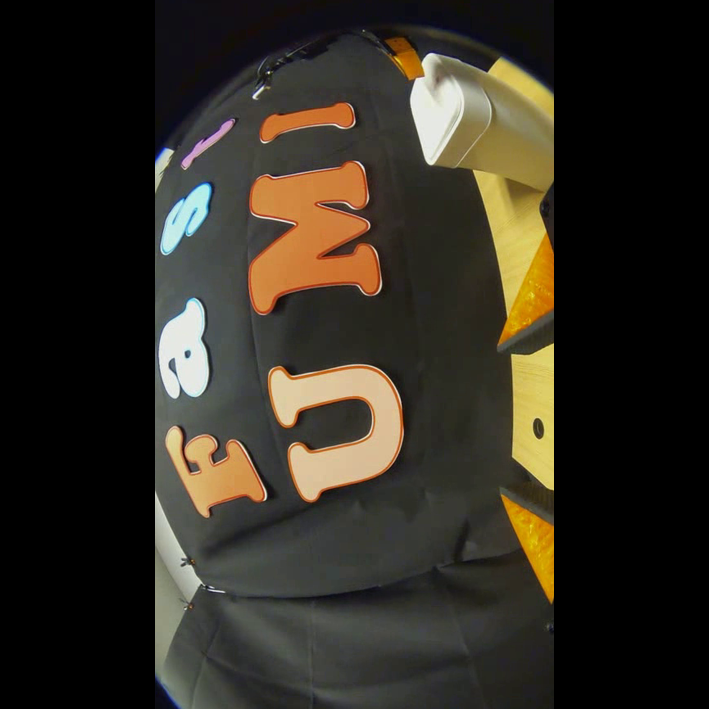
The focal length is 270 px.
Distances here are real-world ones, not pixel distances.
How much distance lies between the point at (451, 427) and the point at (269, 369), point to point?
420mm
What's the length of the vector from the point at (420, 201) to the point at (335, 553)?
746mm
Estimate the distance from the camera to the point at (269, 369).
418mm
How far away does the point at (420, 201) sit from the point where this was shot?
460mm
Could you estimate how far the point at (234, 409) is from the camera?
393mm
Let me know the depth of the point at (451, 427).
495mm
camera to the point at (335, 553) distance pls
422mm
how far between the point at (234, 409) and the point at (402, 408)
345mm
